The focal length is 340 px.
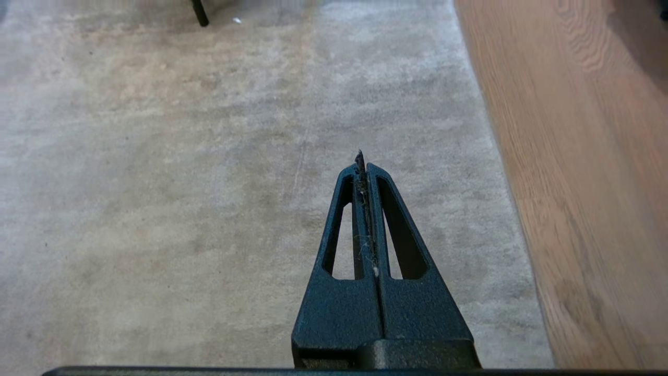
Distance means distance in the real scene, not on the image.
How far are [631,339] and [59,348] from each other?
110.7 centimetres

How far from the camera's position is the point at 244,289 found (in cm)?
69.8

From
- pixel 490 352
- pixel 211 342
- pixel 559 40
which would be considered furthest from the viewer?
pixel 559 40

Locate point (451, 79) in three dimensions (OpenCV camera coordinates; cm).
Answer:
(30.7, -29.2, 85.6)

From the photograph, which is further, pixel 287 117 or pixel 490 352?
pixel 287 117

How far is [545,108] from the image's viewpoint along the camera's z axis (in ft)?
2.641

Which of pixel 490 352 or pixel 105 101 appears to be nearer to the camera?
pixel 490 352

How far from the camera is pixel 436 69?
87.4 cm

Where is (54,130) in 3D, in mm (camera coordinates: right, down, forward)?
(-751, -172, 909)

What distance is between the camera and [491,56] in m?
0.882

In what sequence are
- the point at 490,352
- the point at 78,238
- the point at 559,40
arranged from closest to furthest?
1. the point at 490,352
2. the point at 78,238
3. the point at 559,40

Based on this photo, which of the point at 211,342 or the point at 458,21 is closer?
the point at 211,342

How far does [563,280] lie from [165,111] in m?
1.010

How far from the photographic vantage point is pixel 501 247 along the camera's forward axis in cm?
67.7

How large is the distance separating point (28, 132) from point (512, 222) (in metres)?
1.241

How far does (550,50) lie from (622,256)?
54.6 centimetres

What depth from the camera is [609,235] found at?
67.6 centimetres

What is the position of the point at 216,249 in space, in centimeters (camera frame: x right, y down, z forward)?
(-25.2, 12.2, 73.7)

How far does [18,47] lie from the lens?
105.0cm

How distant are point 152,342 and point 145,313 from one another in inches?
2.38

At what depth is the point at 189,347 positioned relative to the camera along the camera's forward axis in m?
0.667

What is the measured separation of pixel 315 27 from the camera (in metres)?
0.973

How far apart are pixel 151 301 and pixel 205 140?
393mm
